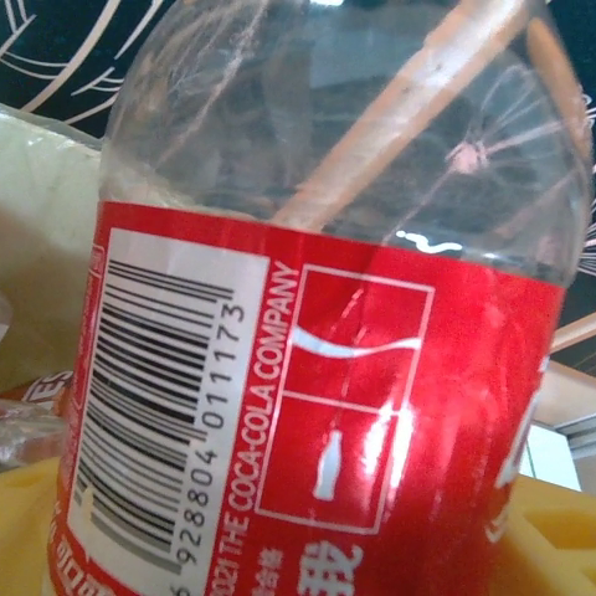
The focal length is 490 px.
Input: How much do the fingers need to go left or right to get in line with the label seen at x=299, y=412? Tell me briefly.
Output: Close to 0.004 meters to the right.
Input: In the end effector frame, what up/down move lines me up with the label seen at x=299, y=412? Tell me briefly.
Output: Go 0.038 meters up.
